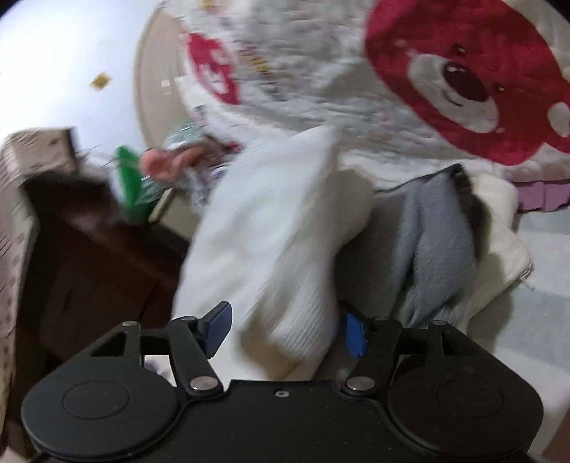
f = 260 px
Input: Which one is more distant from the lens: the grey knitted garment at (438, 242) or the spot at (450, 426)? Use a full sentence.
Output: Between the grey knitted garment at (438, 242) and the spot at (450, 426), the greater distance from the camera belongs to the grey knitted garment at (438, 242).
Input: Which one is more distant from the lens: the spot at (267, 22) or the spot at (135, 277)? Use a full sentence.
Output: Between the spot at (267, 22) and the spot at (135, 277), the greater distance from the camera belongs to the spot at (135, 277).
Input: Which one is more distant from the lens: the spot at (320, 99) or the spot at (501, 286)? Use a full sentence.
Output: Between the spot at (320, 99) and the spot at (501, 286), the greater distance from the camera belongs to the spot at (320, 99).
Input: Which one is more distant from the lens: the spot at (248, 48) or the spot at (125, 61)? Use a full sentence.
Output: Between the spot at (248, 48) and the spot at (125, 61), the greater distance from the camera belongs to the spot at (125, 61).
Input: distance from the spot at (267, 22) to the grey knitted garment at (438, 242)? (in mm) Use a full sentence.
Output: From the spot at (267, 22) to the grey knitted garment at (438, 242) it is 343 millimeters.
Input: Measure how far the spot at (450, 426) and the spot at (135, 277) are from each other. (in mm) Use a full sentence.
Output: The direct distance between the spot at (450, 426) and the spot at (135, 277) works out to 571 millimeters.
